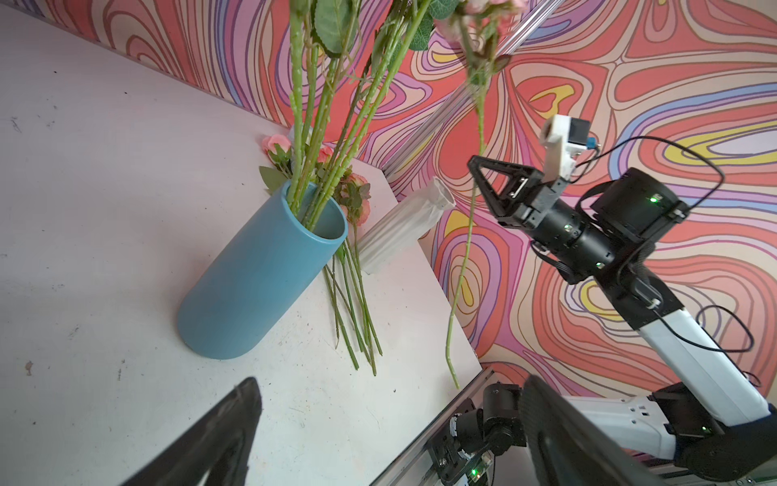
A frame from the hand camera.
<question>Is the gap between the fingertips and the blue vase near (273, 257) smaller than 300 mm? True or false?</question>
<answer>True.</answer>
<question>Is the gap between the fingertips and the white vase near (417, 213) smaller than 200 mm? True or false?</question>
<answer>False.</answer>
